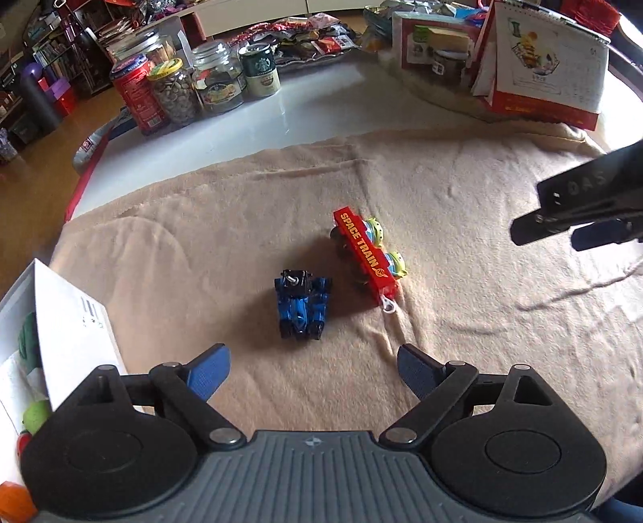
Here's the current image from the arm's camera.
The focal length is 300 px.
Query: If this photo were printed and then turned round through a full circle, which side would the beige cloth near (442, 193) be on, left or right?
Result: right
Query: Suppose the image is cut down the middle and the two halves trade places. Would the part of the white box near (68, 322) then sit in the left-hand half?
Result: no
